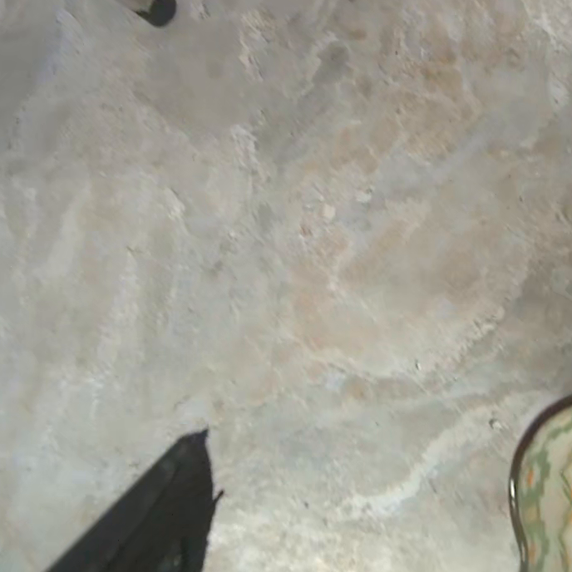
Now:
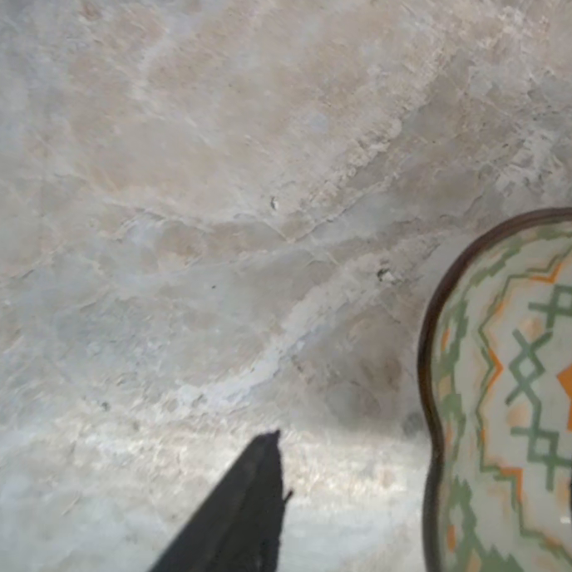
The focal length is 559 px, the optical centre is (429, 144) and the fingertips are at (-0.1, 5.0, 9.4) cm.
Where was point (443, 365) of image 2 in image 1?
[529, 497]
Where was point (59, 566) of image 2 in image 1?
out of view
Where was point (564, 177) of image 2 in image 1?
out of view
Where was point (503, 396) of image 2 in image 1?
out of view
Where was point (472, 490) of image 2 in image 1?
out of view
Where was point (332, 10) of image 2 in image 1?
[456, 228]
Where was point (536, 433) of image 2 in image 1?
out of view
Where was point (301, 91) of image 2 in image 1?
[435, 285]
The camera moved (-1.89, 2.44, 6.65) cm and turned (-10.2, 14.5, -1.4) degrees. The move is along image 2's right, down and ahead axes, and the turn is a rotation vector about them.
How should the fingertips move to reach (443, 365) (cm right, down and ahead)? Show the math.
Same point in image 1: (529, 497)
Lens distortion: small
With the camera's turn undone = (529, 497) rotated by (10.2, -14.5, 1.4) degrees = (377, 368)
Parallax in x = 377 - 443 = -66 px
Pixels from centre = 377 - 429 = -52 px
Depth = (focal length * move right - pixels from centre * move ahead) / parallax = (559 * (-1.89) - (-52) * 6.65) / (-66) = (-1056.51 - (-345.8)) / (-66) = -710.71 / (-66) = 10.8 cm
Right of the camera ≈ 0.3 cm
Down from the camera ≈ 4.0 cm
From the fingertips = (right, down, depth) - fingertips = (0.3, 4.0, 10.8) - (-0.1, 5.0, 9.4) = (0.4, -1.0, 1.4) cm
Between the fingers? no
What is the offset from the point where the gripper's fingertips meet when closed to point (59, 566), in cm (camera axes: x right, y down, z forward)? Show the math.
Same point in image 1: out of view, so can't triangulate
Depth by eye ≈ 13.9 cm
Right of the camera ≈ -9.2 cm
Down from the camera ≈ 9.8 cm
From the fingertips = (right, down, depth) - fingertips = (-9.2, 9.8, 13.9) - (-0.1, 5.0, 9.4) = (-9.1, 4.8, 4.5) cm
Between the fingers? no
